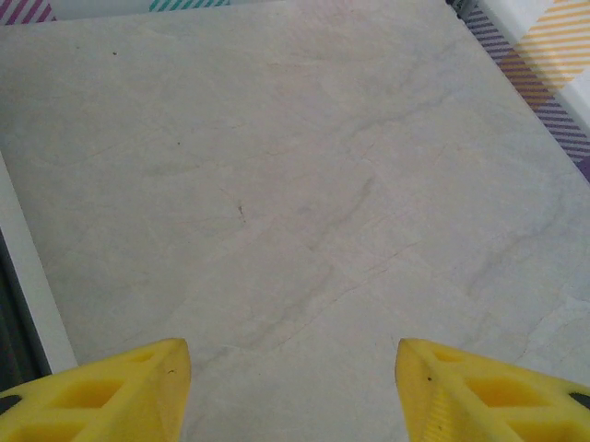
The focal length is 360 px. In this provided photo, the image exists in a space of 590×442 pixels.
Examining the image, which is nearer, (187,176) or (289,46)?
(187,176)

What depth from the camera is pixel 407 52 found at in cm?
41.6

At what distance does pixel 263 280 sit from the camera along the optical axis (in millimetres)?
271

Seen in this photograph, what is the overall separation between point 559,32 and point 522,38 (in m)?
0.045

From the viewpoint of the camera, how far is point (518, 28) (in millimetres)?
475

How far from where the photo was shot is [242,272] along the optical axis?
0.271 meters

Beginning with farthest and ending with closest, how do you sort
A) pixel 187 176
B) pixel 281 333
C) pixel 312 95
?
pixel 312 95 → pixel 187 176 → pixel 281 333

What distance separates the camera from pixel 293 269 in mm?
280

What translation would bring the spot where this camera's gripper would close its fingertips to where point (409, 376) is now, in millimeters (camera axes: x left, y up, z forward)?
(-27, -1, -9)

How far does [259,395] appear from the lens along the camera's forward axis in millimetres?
239

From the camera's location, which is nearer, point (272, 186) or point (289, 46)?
point (272, 186)

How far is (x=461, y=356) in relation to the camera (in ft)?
0.255

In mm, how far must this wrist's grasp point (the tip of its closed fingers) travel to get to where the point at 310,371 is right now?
173

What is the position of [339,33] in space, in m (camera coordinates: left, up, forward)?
(-0.056, 0.213, 0.405)

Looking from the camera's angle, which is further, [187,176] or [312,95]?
[312,95]

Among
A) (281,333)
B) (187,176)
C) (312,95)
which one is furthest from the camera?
(312,95)

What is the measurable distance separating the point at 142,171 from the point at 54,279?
0.100m

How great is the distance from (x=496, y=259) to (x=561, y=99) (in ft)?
0.918

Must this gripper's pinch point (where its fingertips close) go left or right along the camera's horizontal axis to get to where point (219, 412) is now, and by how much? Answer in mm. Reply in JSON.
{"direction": "left", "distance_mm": 45}

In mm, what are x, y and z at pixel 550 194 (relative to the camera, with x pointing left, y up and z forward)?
(-269, 28, 368)

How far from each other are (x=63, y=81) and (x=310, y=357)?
1.003ft

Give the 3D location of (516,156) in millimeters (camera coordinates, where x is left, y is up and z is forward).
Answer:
(-242, 70, 382)

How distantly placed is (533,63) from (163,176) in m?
0.491

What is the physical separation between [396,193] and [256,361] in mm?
189

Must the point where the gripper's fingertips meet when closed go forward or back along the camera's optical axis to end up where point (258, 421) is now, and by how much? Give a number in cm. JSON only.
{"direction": "forward", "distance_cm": 13.9}

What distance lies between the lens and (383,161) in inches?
13.46

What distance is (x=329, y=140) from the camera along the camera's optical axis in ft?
1.112
